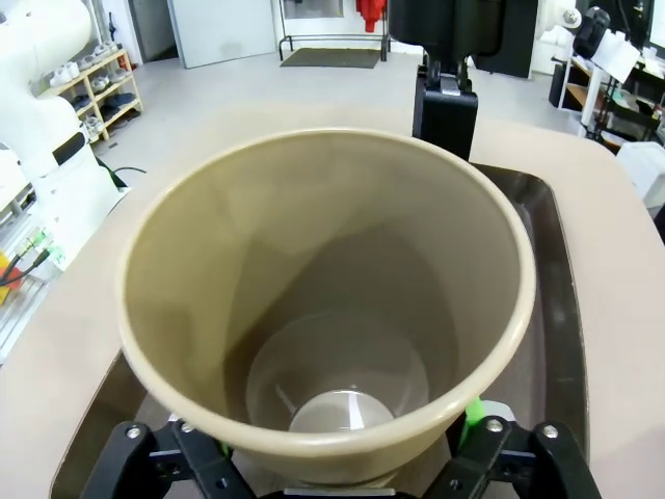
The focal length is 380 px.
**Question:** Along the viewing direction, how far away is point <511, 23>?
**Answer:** 15.7 centimeters.

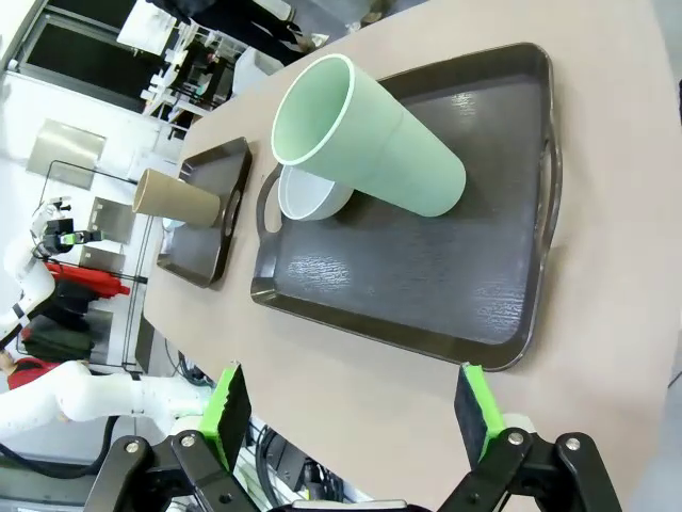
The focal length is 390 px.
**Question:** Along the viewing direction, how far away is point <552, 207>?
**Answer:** 23.9 centimeters.

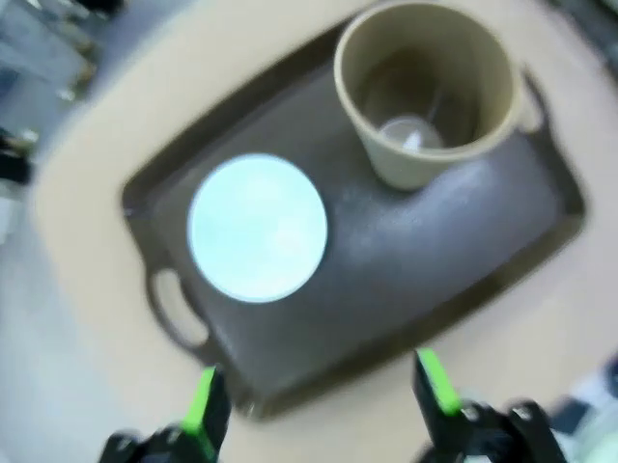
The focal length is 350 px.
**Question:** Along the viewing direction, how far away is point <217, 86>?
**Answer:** 33.9 centimeters.

